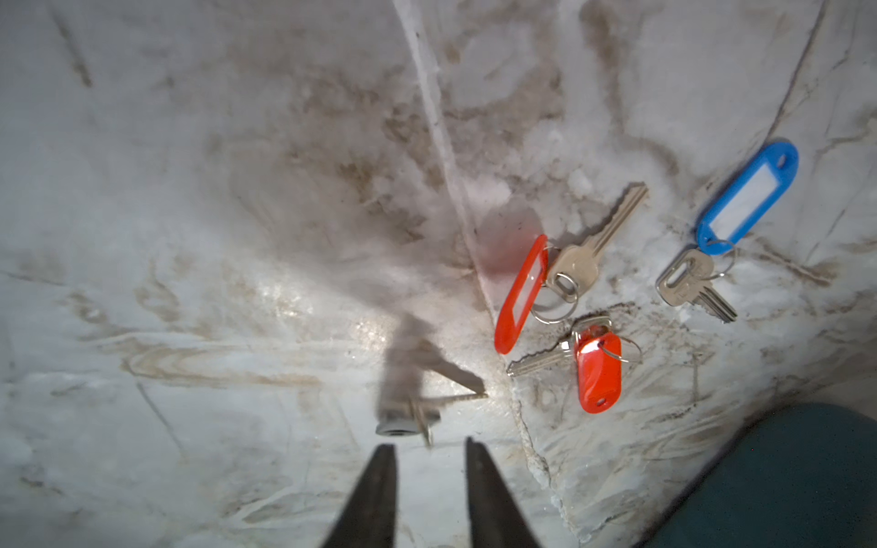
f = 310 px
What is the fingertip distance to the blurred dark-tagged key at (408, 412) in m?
about 0.055m
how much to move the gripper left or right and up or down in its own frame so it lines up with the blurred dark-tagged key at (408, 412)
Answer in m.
left 0.012m / down 0.030m
